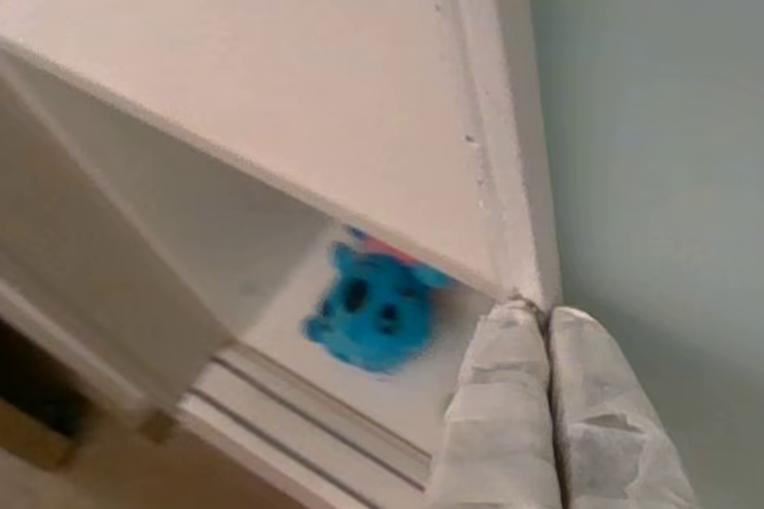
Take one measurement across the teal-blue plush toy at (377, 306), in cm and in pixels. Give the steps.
True size: about 11.7 cm
Opposite edges: (329, 289), (432, 327)
Size in pixels = sqrt((432 - 329)^2 + (327 - 289)^2) = 110 px
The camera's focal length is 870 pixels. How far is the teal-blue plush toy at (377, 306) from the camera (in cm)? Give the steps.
Depth = focal length * true size / size in pixels = 870 * 11.7 / 110 = 92.5 cm
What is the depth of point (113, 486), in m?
1.026
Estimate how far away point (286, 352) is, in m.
0.968
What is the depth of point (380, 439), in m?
0.915
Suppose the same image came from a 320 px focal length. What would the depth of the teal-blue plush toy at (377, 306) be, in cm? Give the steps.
Depth = focal length * true size / size in pixels = 320 * 11.7 / 110 = 34.0 cm
